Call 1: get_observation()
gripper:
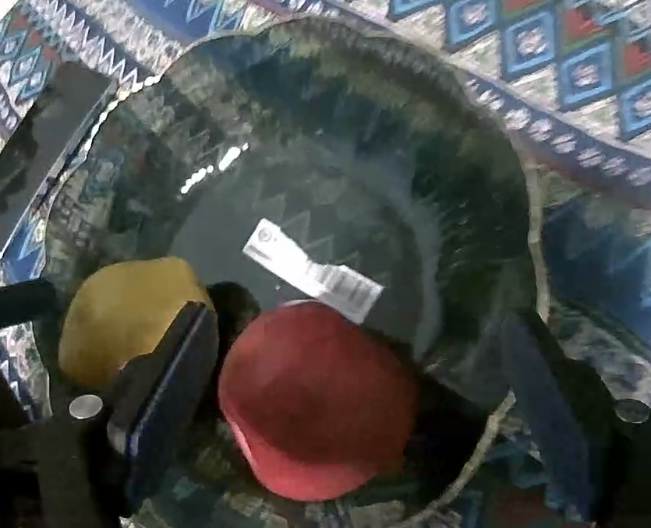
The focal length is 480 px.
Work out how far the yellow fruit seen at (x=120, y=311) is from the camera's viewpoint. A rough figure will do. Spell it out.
one hundred ninety-nine millimetres
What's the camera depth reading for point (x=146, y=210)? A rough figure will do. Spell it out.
two hundred seventy-five millimetres
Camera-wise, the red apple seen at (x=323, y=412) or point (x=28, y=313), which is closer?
the red apple seen at (x=323, y=412)
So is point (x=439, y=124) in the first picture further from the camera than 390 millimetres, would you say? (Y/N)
N
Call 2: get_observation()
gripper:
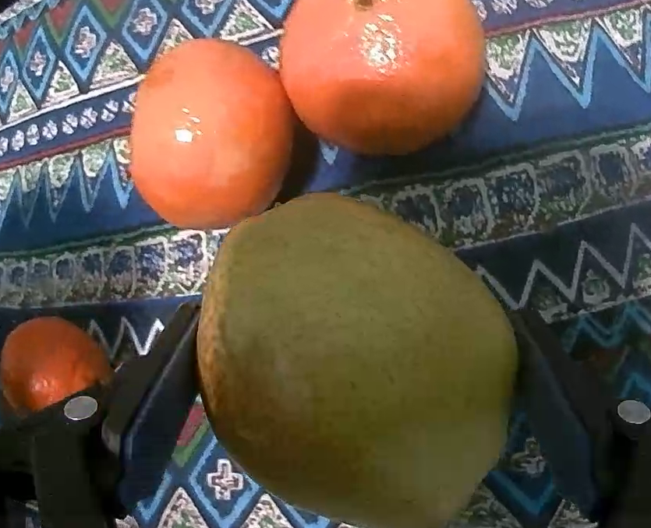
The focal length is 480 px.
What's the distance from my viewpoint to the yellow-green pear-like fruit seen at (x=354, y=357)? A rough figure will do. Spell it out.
eighty-four millimetres
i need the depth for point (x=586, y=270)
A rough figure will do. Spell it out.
one hundred thirty-seven millimetres
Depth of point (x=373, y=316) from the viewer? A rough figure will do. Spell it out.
eighty-five millimetres
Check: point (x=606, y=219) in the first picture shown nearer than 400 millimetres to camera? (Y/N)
Y
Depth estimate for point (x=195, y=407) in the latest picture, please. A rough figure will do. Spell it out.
one hundred seventy-five millimetres
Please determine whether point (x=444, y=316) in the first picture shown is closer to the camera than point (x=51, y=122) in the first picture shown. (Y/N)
Y
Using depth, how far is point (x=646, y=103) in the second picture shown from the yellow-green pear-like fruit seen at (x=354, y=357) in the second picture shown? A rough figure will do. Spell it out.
one hundred thirty-eight millimetres
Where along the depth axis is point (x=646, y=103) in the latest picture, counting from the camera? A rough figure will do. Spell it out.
one hundred thirty-four millimetres
